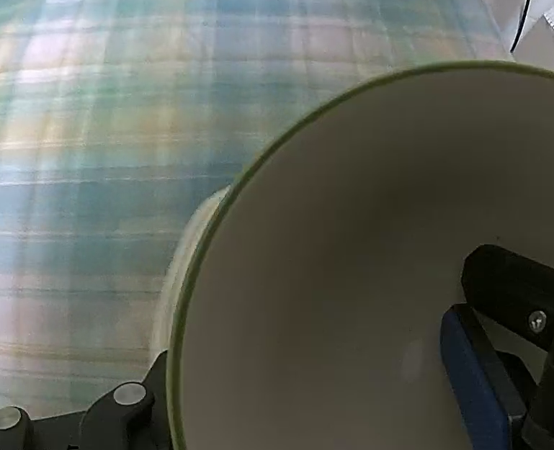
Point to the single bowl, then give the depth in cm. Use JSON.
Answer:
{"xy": [371, 266], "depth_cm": 11.0}

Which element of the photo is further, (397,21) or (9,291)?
(397,21)

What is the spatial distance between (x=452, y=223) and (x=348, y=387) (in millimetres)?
51

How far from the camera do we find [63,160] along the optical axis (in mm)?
227

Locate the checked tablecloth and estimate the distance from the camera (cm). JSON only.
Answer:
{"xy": [45, 50], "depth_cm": 25.2}

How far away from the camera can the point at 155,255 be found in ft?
0.70

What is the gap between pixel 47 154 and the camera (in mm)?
227

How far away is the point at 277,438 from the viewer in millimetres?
85

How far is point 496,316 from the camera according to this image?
10.1 centimetres

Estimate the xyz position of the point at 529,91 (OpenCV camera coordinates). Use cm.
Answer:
(5.7, -3.0, 8.5)

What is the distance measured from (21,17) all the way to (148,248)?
210mm

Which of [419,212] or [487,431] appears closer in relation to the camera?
[487,431]

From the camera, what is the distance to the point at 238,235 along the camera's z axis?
0.258 ft

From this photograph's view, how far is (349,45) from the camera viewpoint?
27.4 cm

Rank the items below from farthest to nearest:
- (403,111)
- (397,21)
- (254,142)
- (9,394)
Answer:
(397,21) > (254,142) > (9,394) > (403,111)

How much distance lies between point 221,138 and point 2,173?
5.23 inches

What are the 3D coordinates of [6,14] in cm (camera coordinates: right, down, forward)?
(-21.1, -15.1, 26.2)

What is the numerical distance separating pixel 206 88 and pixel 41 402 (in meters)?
0.20

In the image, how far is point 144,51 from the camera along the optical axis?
258 millimetres
